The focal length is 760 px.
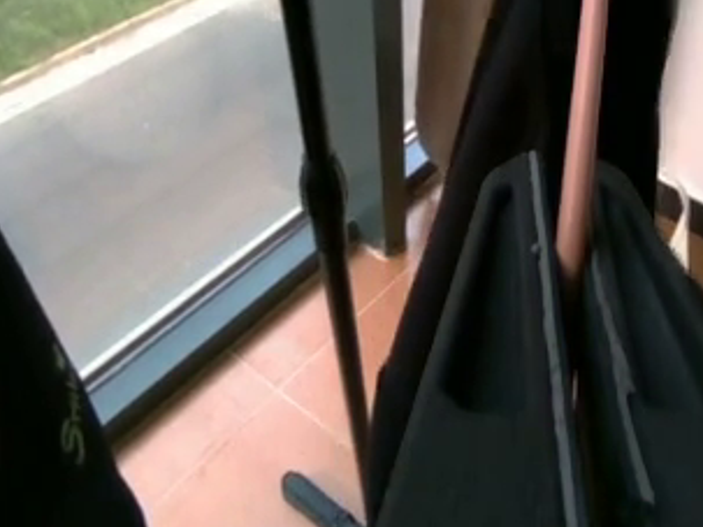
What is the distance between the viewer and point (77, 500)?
0.575 metres

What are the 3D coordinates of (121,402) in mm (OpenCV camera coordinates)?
(-368, 226, 1339)

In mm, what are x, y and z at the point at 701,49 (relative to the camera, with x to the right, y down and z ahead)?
(635, -391, 1244)

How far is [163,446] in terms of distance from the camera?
1374 millimetres

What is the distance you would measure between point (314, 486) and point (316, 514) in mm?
48

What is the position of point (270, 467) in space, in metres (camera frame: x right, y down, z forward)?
(-0.129, 0.342, 1.332)

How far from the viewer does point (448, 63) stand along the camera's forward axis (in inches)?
45.15

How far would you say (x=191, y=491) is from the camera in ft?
4.333

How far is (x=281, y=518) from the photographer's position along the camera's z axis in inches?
49.92

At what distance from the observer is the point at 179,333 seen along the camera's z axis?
1.413 m

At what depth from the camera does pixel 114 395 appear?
1.349 metres

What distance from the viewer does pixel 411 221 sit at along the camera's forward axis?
1566 millimetres

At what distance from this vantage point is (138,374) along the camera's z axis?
136.9 centimetres
